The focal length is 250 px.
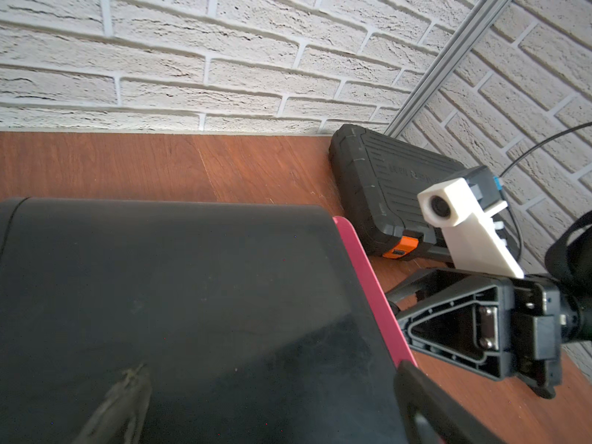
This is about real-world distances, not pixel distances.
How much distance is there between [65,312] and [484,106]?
81.0 cm

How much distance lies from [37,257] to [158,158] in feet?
1.05

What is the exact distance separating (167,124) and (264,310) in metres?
0.43

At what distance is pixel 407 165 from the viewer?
53.9cm

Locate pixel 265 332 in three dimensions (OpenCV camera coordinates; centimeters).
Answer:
(-1.6, 5.2, 12.3)

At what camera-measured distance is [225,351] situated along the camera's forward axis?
0.11 meters

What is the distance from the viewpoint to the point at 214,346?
109mm

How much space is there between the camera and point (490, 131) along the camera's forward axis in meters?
0.63

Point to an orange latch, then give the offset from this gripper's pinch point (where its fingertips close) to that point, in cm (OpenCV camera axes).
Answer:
[402,246], offset (18.0, -1.4, 33.3)

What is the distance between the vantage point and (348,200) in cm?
46.9

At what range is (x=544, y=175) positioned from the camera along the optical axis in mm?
572

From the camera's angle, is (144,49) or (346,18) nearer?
(144,49)

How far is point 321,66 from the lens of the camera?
510 mm

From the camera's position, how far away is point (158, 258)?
0.12 m

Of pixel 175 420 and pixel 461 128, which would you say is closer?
pixel 175 420

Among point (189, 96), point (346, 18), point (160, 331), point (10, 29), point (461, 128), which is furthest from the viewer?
point (461, 128)

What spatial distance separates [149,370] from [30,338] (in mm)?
44

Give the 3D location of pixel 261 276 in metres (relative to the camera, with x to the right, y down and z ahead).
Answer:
(-0.020, 0.029, 0.138)
